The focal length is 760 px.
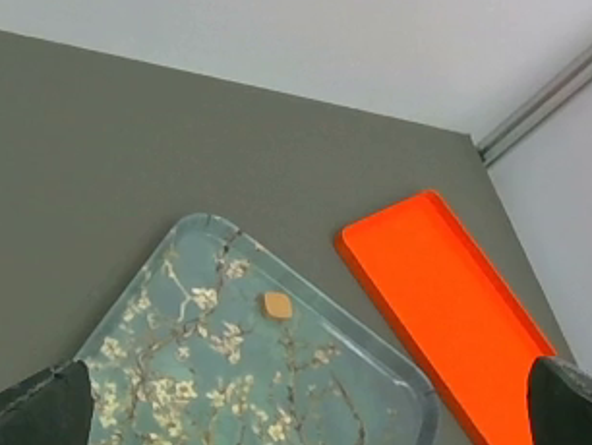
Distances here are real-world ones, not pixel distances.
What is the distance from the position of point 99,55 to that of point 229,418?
0.381 meters

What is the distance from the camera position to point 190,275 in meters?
0.651

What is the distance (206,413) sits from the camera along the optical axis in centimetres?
58.0

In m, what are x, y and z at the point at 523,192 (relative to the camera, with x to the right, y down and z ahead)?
(0.322, -0.041, 1.074)

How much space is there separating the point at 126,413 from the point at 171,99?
0.346 metres

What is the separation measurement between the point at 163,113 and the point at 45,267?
232 millimetres

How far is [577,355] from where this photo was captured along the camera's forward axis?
3.138 feet

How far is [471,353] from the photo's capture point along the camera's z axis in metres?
0.812

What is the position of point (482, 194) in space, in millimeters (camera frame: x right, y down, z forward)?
(250, -36, 1017)

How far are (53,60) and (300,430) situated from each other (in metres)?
0.403

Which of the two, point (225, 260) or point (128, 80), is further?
point (128, 80)

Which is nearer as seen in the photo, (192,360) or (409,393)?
(192,360)

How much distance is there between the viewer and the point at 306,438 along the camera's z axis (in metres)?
0.619

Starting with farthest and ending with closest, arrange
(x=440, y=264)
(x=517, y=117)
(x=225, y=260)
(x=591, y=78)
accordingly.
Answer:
(x=517, y=117) > (x=591, y=78) > (x=440, y=264) > (x=225, y=260)

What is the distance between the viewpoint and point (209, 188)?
2.393 ft

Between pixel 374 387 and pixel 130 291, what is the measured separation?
0.247 m

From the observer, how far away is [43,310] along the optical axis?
55.6 centimetres

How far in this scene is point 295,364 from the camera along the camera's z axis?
0.658 meters

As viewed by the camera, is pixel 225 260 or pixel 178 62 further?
pixel 178 62

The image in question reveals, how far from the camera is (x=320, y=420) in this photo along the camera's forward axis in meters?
0.637

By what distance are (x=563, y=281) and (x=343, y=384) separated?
45.1cm

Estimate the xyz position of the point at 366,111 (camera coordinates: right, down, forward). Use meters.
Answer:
(0.089, -0.139, 0.968)

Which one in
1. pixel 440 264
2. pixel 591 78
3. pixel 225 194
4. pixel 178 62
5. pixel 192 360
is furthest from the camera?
pixel 591 78
